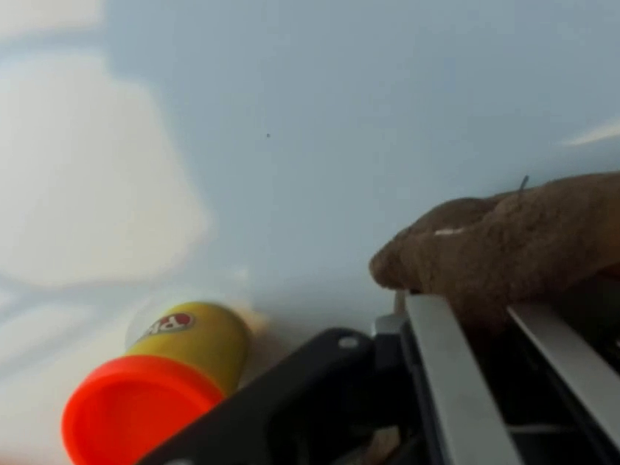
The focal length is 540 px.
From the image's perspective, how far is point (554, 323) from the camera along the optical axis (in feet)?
0.392

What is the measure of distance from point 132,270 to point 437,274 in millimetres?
122

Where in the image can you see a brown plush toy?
(527, 235)

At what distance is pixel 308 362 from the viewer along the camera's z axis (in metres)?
0.111

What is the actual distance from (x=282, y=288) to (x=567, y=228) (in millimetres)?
108

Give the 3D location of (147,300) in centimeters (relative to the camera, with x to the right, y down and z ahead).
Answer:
(-6.2, 2.6, 21.4)

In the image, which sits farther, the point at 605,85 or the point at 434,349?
the point at 605,85

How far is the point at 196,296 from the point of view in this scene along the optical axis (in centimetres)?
21.1

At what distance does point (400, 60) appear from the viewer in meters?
0.170

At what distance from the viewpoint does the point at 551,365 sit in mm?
106

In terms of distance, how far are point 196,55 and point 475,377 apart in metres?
0.133

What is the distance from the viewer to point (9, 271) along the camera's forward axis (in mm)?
215

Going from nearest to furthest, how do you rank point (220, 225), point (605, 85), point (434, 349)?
point (434, 349) → point (605, 85) → point (220, 225)

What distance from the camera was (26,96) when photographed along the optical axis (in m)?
0.189

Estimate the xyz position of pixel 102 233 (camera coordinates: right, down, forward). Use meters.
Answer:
(-0.076, 0.000, 0.205)

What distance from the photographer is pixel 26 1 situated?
17.7cm

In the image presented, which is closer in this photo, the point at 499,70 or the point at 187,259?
the point at 499,70

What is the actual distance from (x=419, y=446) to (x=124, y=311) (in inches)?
6.17
